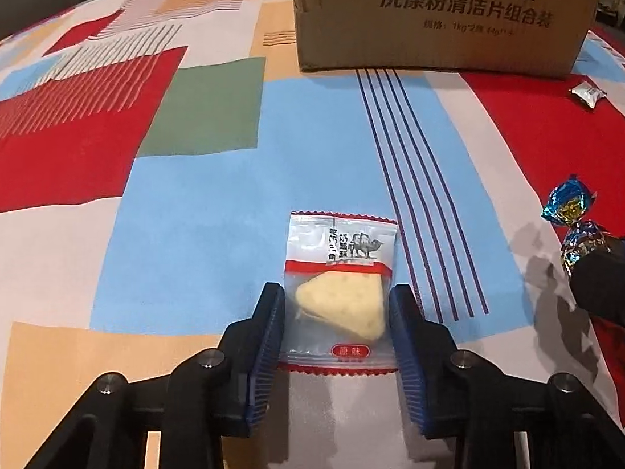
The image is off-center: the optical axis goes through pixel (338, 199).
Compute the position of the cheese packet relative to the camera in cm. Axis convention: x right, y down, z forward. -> [0.1, 1.9, 13.0]
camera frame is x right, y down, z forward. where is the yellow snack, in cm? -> [0.2, 3.3, 11.9]
